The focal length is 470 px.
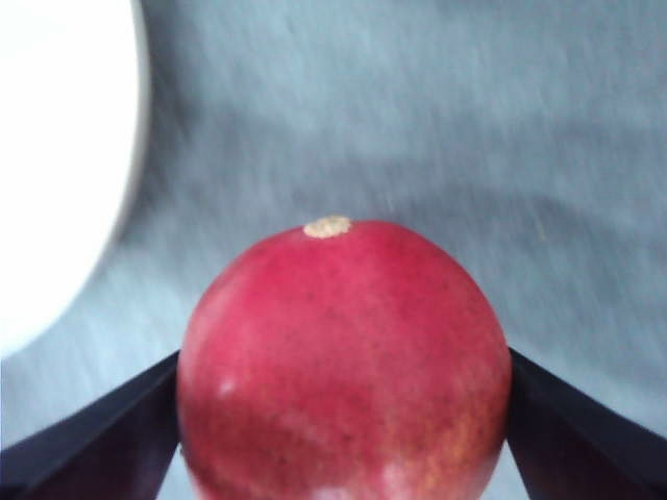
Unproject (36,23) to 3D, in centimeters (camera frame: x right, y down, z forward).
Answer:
(-10.1, -7.4, 15.5)

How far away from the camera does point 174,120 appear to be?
0.152 metres

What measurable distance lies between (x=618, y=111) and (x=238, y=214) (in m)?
0.114

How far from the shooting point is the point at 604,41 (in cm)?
12.4

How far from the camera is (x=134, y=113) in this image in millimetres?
142

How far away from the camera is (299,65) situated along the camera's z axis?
14.1 centimetres

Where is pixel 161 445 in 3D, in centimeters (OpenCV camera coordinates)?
(-3.9, 4.3, 10.3)

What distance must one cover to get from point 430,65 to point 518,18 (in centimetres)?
2.5

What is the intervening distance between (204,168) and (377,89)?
0.199ft

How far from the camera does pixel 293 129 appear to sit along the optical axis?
0.145 m

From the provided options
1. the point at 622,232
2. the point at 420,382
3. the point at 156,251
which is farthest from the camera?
the point at 156,251

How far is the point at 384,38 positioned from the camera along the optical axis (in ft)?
0.443

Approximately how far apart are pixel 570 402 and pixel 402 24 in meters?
0.106

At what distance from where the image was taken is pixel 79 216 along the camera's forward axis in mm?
159

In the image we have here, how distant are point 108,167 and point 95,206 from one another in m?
0.014

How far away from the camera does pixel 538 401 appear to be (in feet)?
0.321

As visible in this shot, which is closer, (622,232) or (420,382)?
(420,382)

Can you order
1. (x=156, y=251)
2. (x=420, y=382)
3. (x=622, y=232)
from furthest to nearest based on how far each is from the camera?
(x=156, y=251) > (x=622, y=232) > (x=420, y=382)

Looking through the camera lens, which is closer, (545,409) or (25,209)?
(545,409)

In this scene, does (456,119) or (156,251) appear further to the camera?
(156,251)

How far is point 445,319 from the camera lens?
0.086 meters

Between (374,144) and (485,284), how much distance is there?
53 mm

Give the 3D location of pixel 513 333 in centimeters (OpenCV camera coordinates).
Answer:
(5.1, 2.6, 14.2)
